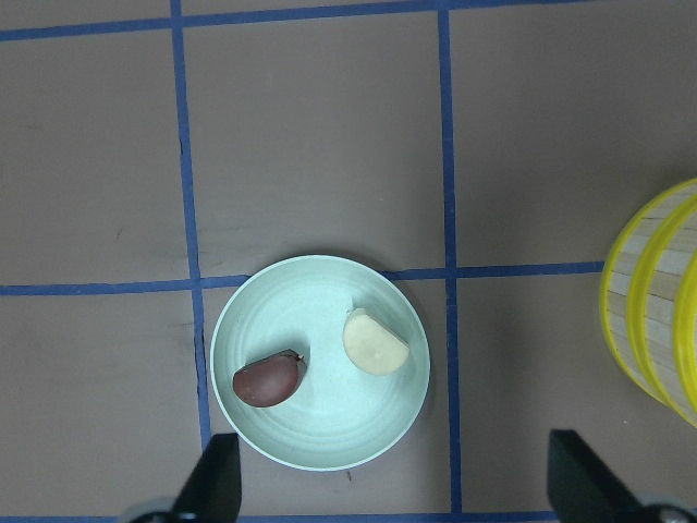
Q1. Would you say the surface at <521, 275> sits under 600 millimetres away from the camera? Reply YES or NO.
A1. YES

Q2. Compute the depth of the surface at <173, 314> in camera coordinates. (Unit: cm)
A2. 49.4 centimetres

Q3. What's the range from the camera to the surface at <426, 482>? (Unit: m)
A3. 0.496 metres

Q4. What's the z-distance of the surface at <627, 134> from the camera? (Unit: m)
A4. 0.458 metres

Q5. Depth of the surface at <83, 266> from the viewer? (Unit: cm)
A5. 49.5 centimetres

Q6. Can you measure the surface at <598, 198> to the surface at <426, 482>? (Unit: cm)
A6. 31.6 centimetres

